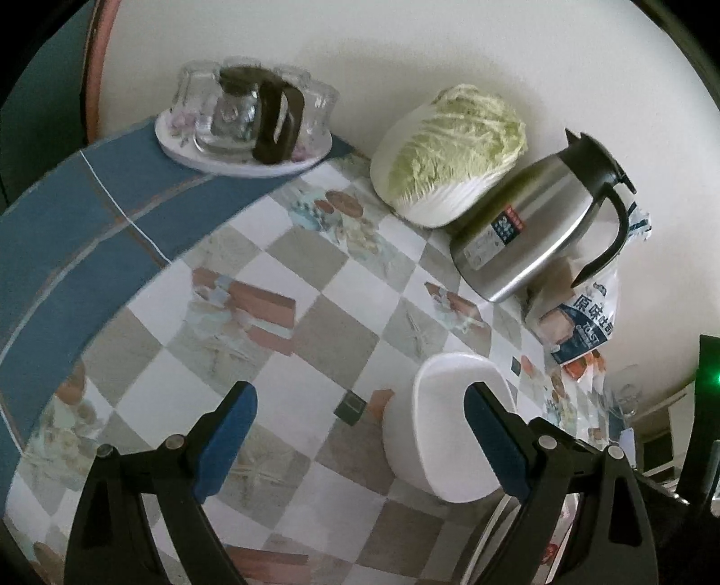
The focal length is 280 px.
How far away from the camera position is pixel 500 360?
31.4 cm

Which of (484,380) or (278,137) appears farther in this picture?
(278,137)

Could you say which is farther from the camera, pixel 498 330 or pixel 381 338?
pixel 498 330

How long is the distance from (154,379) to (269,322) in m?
0.101

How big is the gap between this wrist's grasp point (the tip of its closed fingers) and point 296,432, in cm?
8.3

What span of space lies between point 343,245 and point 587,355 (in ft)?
1.595

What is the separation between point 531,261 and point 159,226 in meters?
0.430

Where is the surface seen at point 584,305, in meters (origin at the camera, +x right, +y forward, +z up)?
(0.333, 0.307, 0.005)

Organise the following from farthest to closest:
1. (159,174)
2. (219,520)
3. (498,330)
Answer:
1. (498,330)
2. (159,174)
3. (219,520)

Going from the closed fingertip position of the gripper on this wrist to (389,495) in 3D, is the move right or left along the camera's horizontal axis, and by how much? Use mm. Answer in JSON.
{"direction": "right", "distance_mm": 24}

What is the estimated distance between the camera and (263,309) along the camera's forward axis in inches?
8.36

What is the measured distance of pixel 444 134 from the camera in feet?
0.799

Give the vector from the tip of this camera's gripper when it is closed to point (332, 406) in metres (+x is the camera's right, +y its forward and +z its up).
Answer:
(-0.020, 0.069, -0.039)

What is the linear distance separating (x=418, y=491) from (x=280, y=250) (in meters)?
0.247

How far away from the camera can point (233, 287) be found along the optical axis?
20.9cm

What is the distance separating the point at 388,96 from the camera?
34.2 cm

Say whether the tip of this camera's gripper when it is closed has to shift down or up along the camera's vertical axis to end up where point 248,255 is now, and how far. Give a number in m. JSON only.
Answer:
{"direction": "up", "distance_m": 0.082}

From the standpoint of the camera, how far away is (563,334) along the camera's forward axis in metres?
0.353

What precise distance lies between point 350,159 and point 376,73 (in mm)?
160

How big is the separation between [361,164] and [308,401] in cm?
36.6

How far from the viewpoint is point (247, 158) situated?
276 mm

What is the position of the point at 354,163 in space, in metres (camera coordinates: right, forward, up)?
(-0.007, 0.390, 0.228)

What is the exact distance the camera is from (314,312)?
23.3 centimetres

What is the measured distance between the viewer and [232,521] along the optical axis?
125mm

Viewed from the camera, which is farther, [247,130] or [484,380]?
[247,130]

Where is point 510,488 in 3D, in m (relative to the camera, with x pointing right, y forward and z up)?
(0.049, 0.065, -0.058)

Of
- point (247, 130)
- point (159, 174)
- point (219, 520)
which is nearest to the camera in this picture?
point (219, 520)
